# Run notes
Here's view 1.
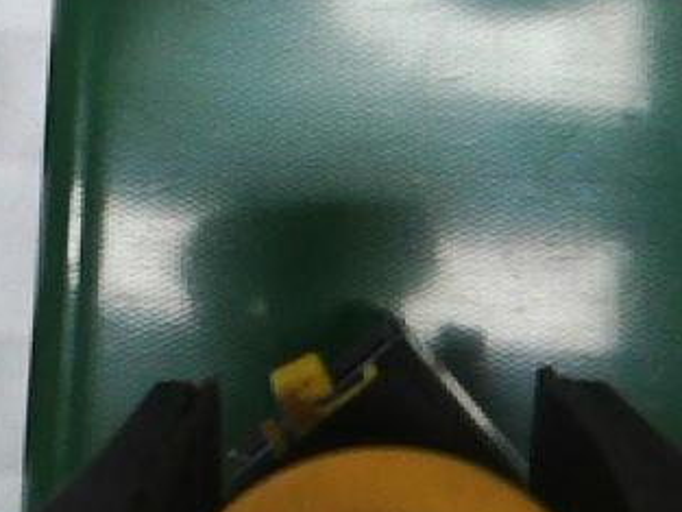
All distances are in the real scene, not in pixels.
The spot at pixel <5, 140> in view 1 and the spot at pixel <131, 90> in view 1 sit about 3.2 inches from each other.
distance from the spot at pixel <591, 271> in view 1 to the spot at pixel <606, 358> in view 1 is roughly 0.6 inches
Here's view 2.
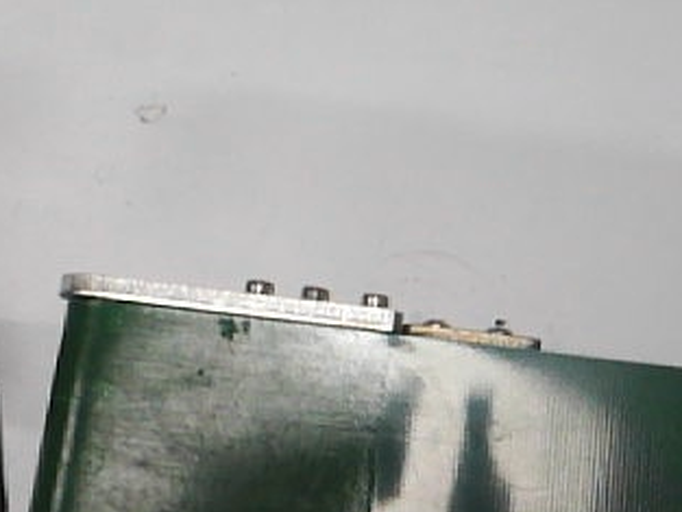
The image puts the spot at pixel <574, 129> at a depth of 13.1 inches.
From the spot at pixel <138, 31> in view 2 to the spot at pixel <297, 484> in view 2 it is 6.5 inches.
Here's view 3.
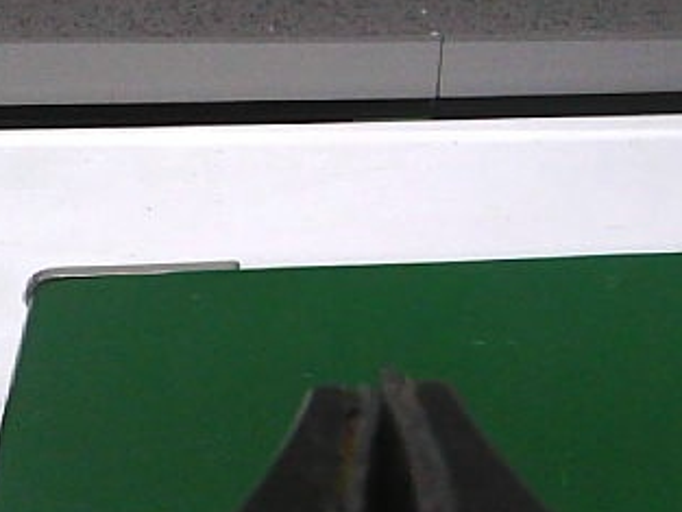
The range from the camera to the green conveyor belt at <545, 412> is 14.2 inches.
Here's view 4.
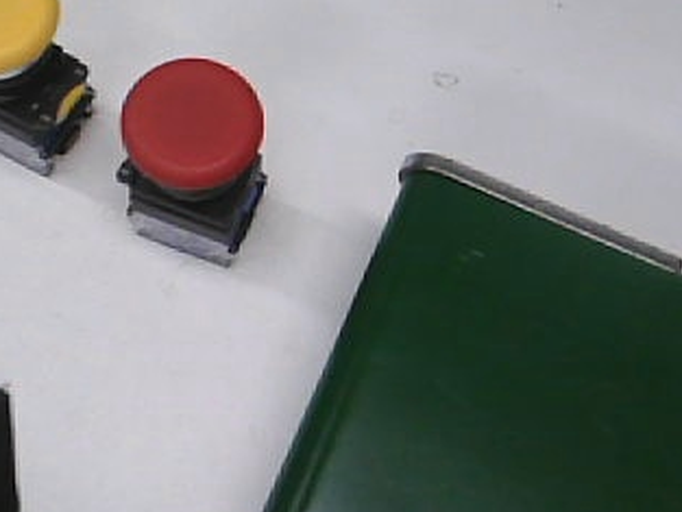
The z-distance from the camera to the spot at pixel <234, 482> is 13.0 inches.
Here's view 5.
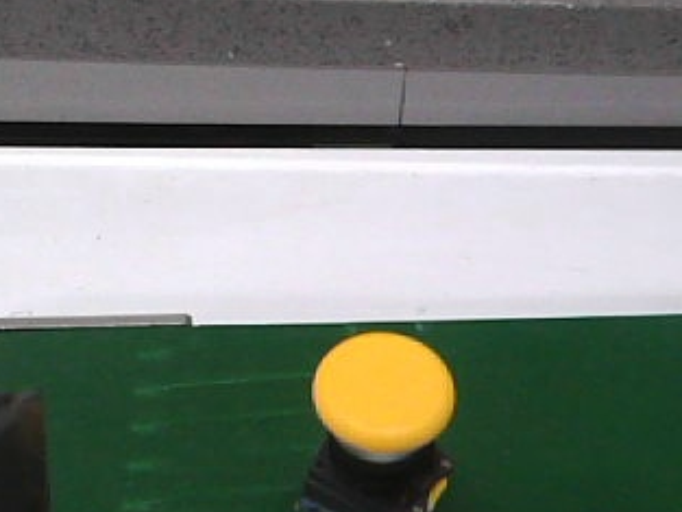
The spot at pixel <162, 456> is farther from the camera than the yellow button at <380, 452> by 3.1 inches.
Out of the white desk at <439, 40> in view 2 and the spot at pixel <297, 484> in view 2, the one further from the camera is the white desk at <439, 40> in view 2.
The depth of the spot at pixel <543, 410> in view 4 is 10.9 inches.
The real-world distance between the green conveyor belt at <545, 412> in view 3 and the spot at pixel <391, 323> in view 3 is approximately 2.6 inches.
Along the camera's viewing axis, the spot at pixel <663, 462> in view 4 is 10.9 inches out.
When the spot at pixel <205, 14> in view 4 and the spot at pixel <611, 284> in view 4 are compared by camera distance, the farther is the spot at pixel <205, 14> in view 4.
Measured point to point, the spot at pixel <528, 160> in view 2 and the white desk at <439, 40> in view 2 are 1.9 inches apart.
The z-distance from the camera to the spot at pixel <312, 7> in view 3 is 21.2 inches.
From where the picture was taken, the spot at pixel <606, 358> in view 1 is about 6.7 inches away.
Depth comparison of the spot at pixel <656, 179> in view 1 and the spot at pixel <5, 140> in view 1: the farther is the spot at pixel <5, 140> in view 1.
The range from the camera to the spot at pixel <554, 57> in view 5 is 21.1 inches.
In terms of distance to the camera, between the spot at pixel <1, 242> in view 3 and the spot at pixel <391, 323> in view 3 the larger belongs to the spot at pixel <1, 242> in view 3.
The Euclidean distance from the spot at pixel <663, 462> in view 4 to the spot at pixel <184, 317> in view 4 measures 6.0 inches.
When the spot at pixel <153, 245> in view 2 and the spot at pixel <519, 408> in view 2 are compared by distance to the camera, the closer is the spot at pixel <519, 408> in view 2.
